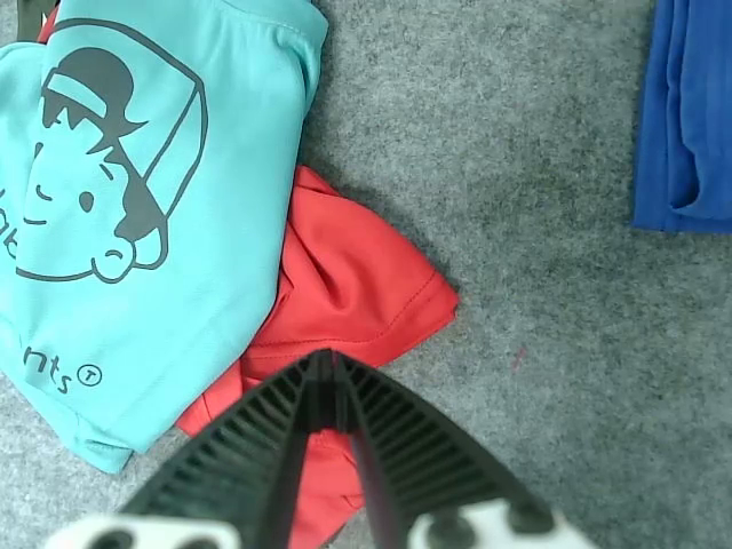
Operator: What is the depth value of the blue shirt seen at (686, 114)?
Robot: Around 9.0 in.
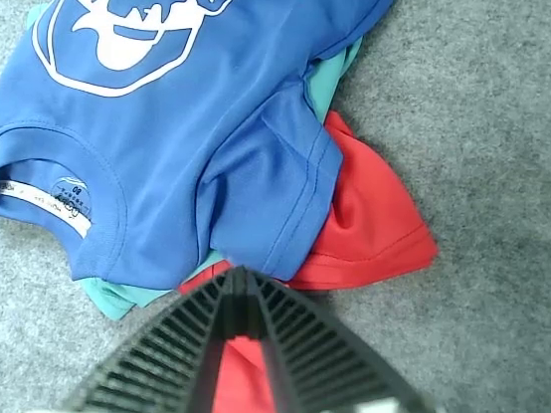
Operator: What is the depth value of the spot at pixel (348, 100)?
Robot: Around 11.4 in.
